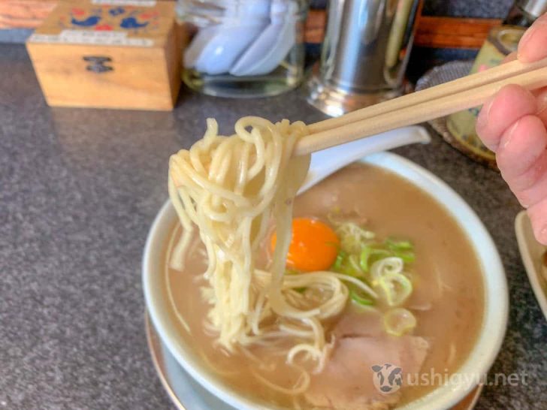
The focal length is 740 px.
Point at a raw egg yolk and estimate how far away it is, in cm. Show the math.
Location: (310, 245)
Endpoints: (272, 236), (337, 251)
Size in pixels = √((337 - 272)² + (251 - 236)²) = 67 px
Physical size ≈ 3.9 cm
Depth = focal length · physical size / size in pixels = 740 · 3.9 / 67 = 43.1 cm
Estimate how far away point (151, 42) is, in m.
0.52
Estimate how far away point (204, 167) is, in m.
0.36
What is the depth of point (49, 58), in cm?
52.8
